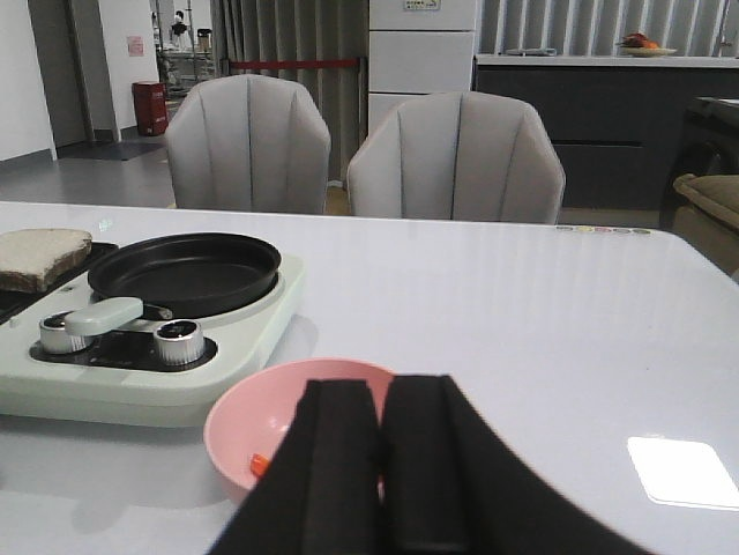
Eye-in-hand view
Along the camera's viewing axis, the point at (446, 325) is 57.8 centimetres out.
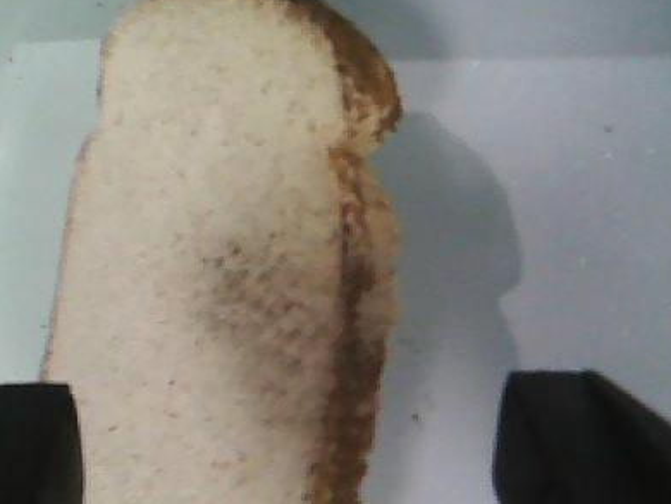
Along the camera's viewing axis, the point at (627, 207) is 15.3 centimetres out.
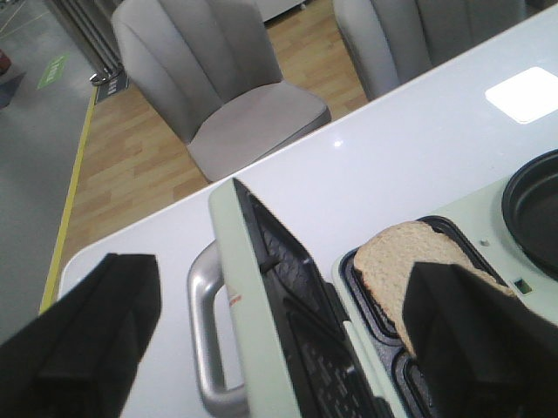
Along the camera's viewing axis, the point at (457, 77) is 73.0 centimetres out.
